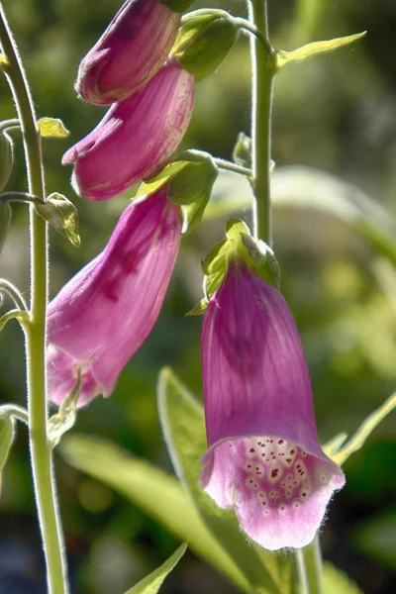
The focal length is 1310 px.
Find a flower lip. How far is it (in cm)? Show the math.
Location: (271, 487)
Opposite edges: (203, 457), (325, 510)
Size in the image = √((325 − 203)² + (510 − 457)²) = 133 px
Actual size ≈ 2.1 cm
Depth = focal length × actual size ÷ size in the image = 1310 × 2.1 ÷ 133 = 20.7 cm
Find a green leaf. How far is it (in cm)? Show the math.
Location: (188, 471)
Opposite edges: (160, 372), (269, 592)
Size in the image = √((269 − 160)² + (592 − 372)²) = 246 px
Actual size ≈ 4.7 cm
Depth = focal length × actual size ÷ size in the image = 1310 × 4.7 ÷ 246 = 25.0 cm
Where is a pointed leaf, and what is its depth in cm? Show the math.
Location: (150, 496)
Opposite edges: (69, 435), (249, 587)
Size in the image = √((249 − 69)² + (587 − 435)²) = 236 px
Actual size ≈ 5.2 cm
Depth = focal length × actual size ÷ size in the image = 1310 × 5.2 ÷ 236 = 28.9 cm
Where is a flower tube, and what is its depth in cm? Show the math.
Location: (260, 416)
Opposite edges: (235, 261), (284, 544)
Size in the image = √((284 − 235)² + (544 − 261)²) = 287 px
Actual size ≈ 4.5 cm
Depth = focal length × actual size ÷ size in the image = 1310 × 4.5 ÷ 287 = 20.5 cm
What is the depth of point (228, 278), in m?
0.213
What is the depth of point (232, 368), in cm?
20.5
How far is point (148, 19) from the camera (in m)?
0.200
